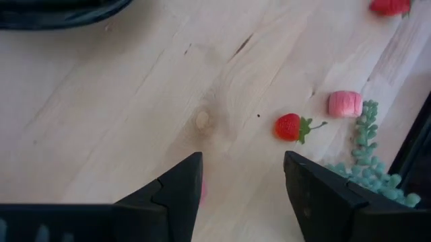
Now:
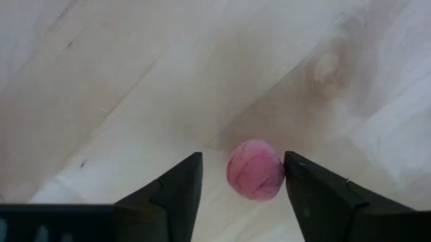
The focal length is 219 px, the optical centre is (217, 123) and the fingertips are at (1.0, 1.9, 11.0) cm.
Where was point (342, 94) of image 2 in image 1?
[215, 131]
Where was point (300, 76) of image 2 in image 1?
[190, 127]
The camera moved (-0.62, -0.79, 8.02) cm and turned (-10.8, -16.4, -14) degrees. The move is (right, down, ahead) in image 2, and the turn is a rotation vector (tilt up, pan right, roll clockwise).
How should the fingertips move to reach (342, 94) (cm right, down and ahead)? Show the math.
In image 1: (215, 131)
Lens distortion: small
With the camera's turn undone = (215, 131) rotated by (10.8, 16.4, 14) degrees = (282, 96)
Parallax in x = 282 - 342 = -60 px
Pixels from centre = 282 - 217 = 65 px
Depth = (focal length * move right - pixels from centre * move ahead) / parallax = (219 * (-0.62) - 65 * 8.02) / (-60) = (-135.78 - 521.3) / (-60) = -657.08 / (-60) = 11.0 cm
Right of the camera = (x - centre x) * depth / focal length = (342 - 217) * 11.0 / 219 = 6.3 cm
Down from the camera = (y - centre y) * depth / focal length = (94 - 123) * 11.0 / 219 = -1.5 cm
From the fingertips = (right, down, depth) - fingertips = (6.3, -1.5, 11.0) - (1.0, 1.9, 11.0) = (5.3, -3.4, 0.0) cm
Between the fingers? no
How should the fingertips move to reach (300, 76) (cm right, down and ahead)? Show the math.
In image 1: (190, 127)
Lens distortion: small
With the camera's turn undone = (190, 127) rotated by (10.8, 16.4, 14) degrees = (258, 86)
Parallax in x = 258 - 300 = -42 px
Pixels from centre = 258 - 217 = 41 px
Depth = (focal length * move right - pixels from centre * move ahead) / parallax = (219 * (-0.62) - 41 * 8.02) / (-42) = (-135.78 - 328.82) / (-42) = -464.6 / (-42) = 11.1 cm
Right of the camera = (x - centre x) * depth / focal length = (300 - 217) * 11.1 / 219 = 4.2 cm
Down from the camera = (y - centre y) * depth / focal length = (76 - 123) * 11.1 / 219 = -2.4 cm
From the fingertips = (right, down, depth) - fingertips = (4.2, -2.4, 11.1) - (1.0, 1.9, 11.0) = (3.2, -4.3, 0.1) cm
Between the fingers? no
